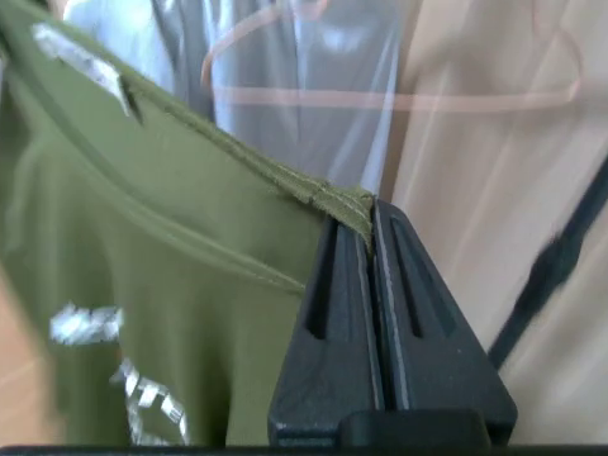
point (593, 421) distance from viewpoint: 69.8 centimeters
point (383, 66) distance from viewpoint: 61.5 centimeters
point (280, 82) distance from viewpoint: 58.6 centimeters
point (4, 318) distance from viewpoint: 113.5 centimeters
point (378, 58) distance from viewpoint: 61.2 centimeters
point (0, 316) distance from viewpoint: 113.6 centimeters
